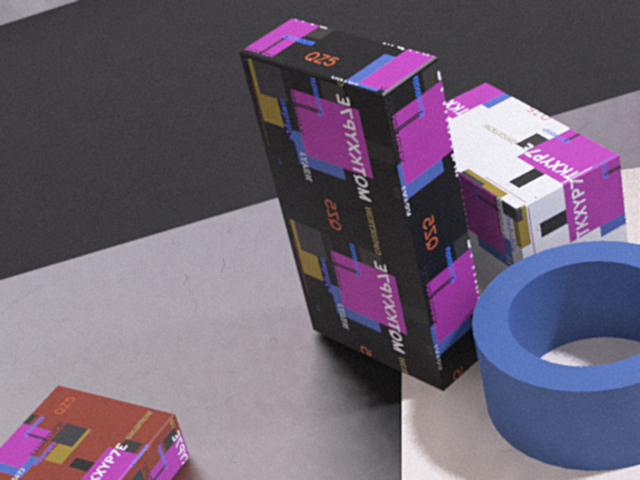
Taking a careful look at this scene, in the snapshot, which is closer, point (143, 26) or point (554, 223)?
point (554, 223)

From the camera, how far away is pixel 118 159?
2.577m

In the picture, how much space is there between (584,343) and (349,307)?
119 millimetres

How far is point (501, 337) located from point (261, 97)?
159 mm

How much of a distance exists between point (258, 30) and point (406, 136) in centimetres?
233.0

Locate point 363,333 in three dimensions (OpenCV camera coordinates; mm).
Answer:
(22, 48, 711)

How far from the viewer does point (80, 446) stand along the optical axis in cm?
66.6

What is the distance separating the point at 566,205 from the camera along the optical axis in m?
0.689

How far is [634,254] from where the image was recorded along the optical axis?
0.667m

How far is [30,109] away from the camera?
110.98 inches

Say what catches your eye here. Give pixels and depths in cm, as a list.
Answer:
- box (369, 195): 63.9 cm

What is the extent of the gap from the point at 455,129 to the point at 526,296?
0.386ft

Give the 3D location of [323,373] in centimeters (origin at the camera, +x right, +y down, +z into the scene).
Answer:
(0.2, 6.9, 72.0)

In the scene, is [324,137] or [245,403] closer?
[324,137]

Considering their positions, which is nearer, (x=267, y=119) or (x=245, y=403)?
(x=267, y=119)

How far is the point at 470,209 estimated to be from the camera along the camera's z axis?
28.18 inches

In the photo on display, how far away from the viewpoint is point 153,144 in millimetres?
2596

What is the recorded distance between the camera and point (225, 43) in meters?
2.883
